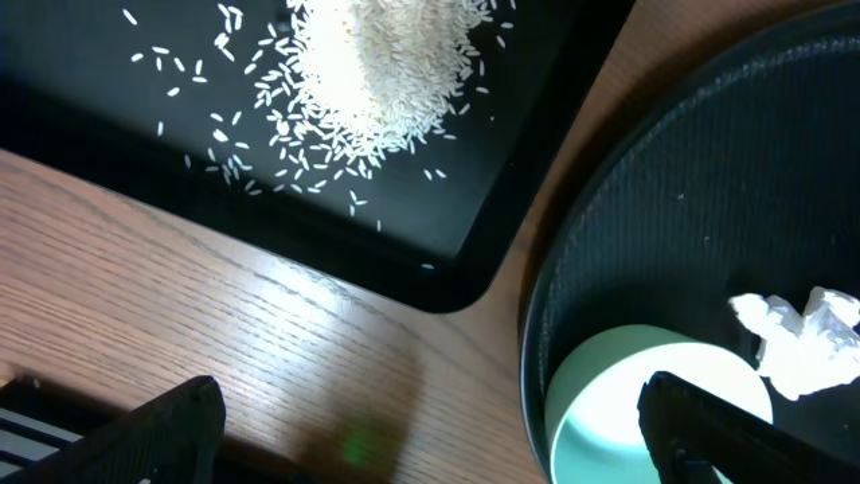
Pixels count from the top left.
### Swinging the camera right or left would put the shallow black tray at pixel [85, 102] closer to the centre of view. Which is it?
left

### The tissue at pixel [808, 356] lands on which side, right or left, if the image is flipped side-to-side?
left

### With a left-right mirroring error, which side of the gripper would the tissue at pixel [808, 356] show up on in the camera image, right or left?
left

